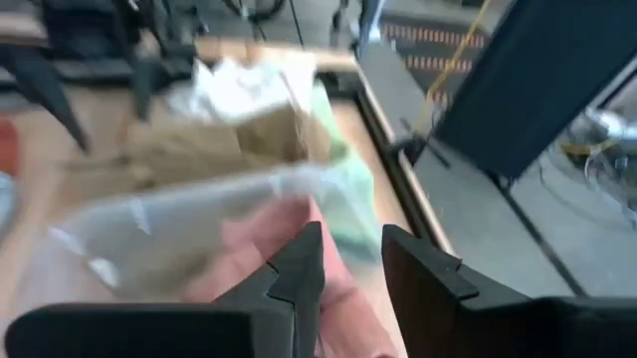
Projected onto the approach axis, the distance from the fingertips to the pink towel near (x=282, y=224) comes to 89 millimeters.
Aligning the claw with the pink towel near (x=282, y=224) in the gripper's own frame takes 36 millimeters left and 44 millimeters down.
